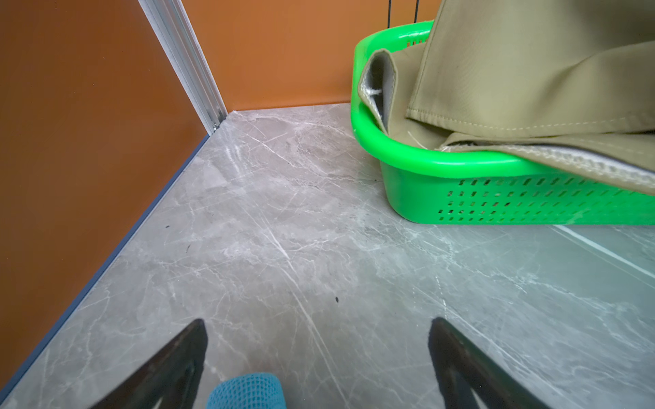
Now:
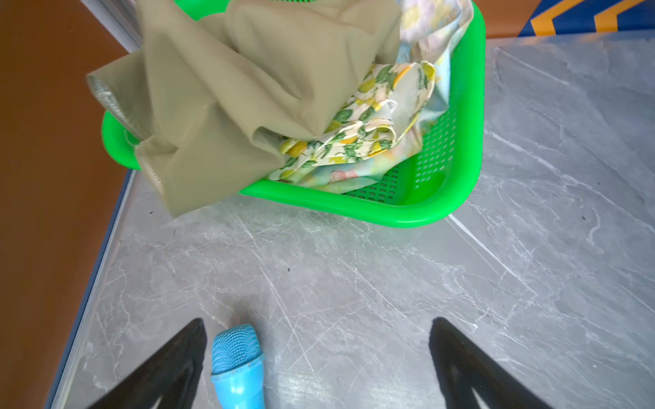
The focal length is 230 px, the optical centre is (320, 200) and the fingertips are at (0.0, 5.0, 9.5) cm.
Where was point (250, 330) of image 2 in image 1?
[273, 383]
